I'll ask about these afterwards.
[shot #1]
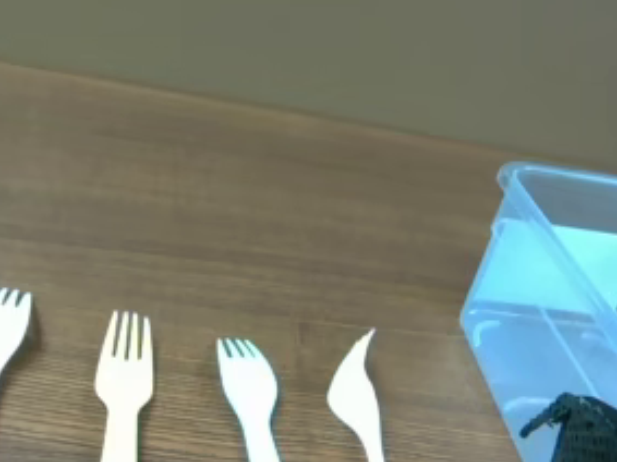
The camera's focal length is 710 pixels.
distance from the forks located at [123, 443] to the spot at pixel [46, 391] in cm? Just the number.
4.4
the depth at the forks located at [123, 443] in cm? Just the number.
29.3
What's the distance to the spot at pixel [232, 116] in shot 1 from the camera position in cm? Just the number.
59.2
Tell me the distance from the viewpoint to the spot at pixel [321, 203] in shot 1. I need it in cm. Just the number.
51.0
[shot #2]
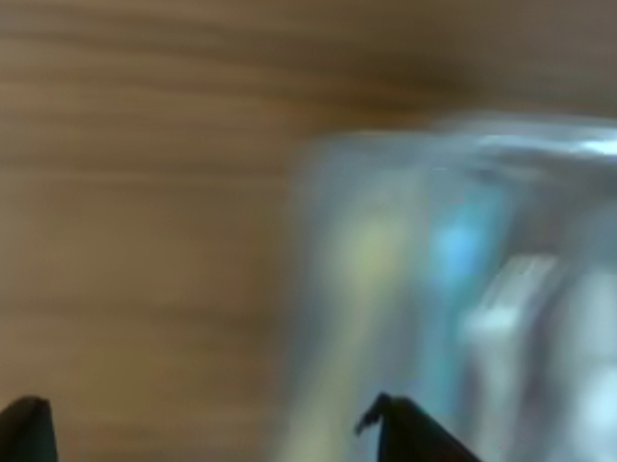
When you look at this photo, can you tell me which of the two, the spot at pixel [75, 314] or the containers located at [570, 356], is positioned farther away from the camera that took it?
containers located at [570, 356]
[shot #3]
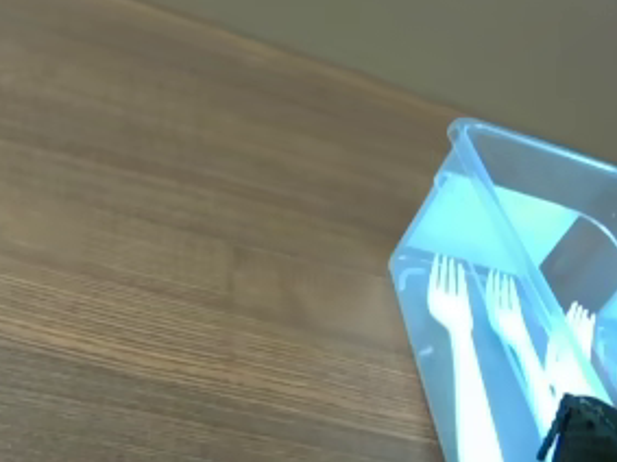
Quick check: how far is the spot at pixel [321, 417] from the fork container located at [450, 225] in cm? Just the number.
13.5
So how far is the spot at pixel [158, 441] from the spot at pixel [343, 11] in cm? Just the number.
43.2
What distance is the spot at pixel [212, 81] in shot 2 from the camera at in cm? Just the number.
25.6
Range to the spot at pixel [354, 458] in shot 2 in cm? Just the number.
31.4
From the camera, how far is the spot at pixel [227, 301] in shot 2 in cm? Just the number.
27.6
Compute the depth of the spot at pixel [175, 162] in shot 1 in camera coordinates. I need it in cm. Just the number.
50.3
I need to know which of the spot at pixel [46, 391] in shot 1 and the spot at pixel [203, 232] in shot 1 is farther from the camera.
spot at pixel [203, 232] in shot 1
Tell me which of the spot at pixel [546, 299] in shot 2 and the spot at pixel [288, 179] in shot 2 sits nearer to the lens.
spot at pixel [288, 179] in shot 2
